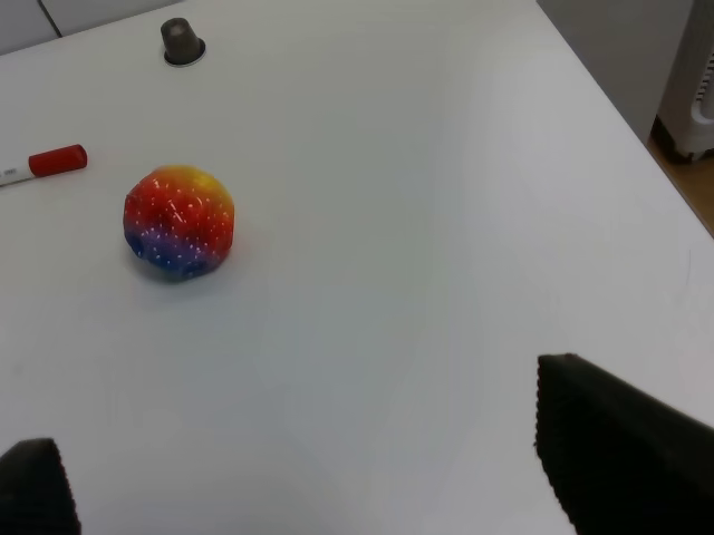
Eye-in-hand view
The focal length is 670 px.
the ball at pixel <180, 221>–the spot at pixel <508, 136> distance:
0.233 metres
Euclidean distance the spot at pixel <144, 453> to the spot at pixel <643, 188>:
0.335 metres
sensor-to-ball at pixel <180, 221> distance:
0.387 metres
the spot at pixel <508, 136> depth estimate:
0.470 metres
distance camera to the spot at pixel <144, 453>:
0.361 metres
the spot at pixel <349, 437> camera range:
0.352 metres
